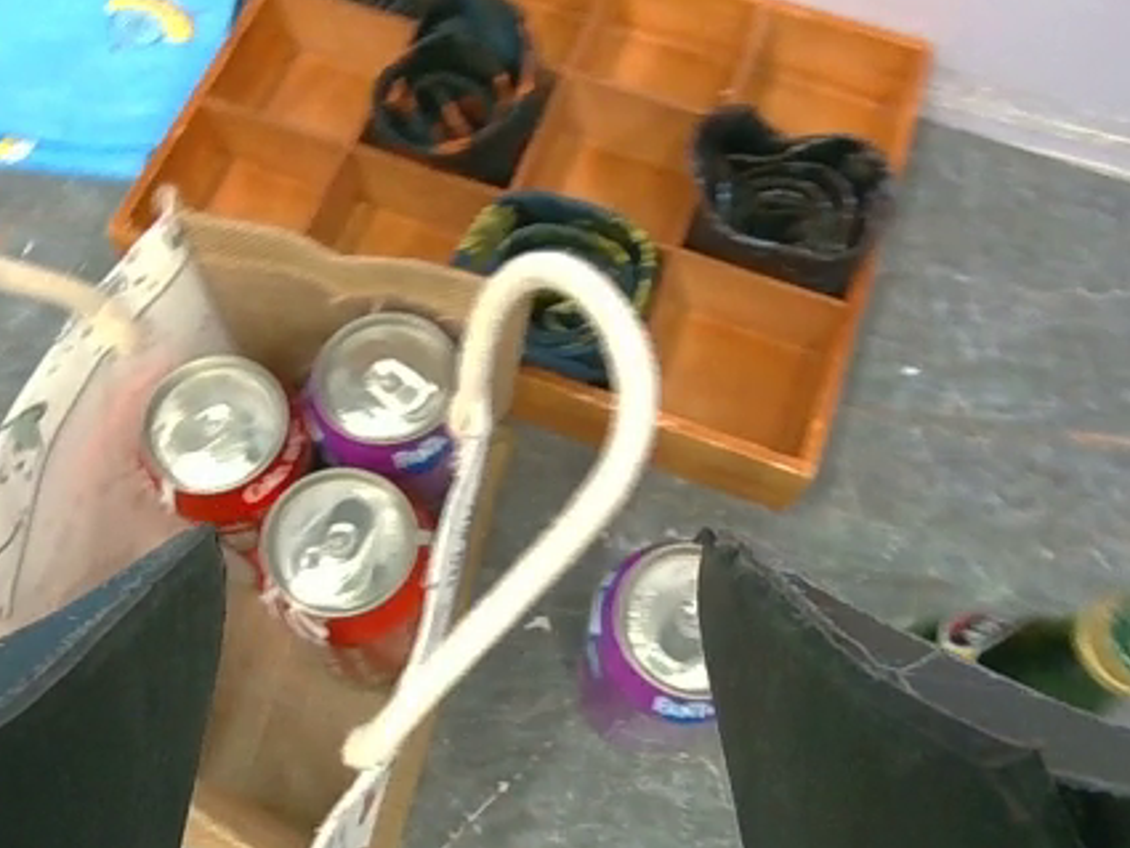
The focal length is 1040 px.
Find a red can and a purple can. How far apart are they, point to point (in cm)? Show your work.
Red can: at (224, 447), depth ≈ 37.5 cm
Purple can: at (378, 389), depth ≈ 38.5 cm
Difference in the image plane ≈ 5.9 cm
Depth difference = 38.5 - 37.5 = 1.0 cm
Total distance = sqrt(difference in the image plane^2 + depth difference^2) = sqrt(5.9^2 + 1.0^2) = 6.0 cm
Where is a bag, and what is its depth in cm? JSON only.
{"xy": [208, 283], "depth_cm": 39.3}
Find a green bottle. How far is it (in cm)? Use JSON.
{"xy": [1128, 647], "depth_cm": 27.5}
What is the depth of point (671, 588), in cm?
35.8
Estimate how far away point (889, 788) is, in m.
0.084
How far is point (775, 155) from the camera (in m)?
0.493
